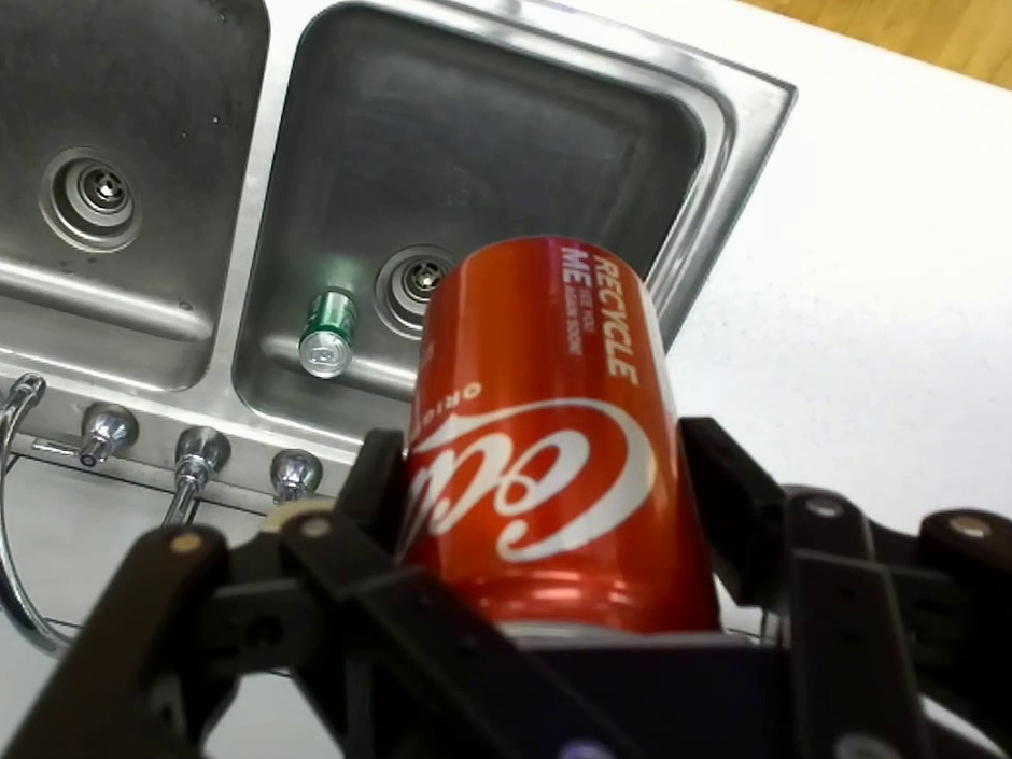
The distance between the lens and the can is 14 cm.
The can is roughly 5 cm across.
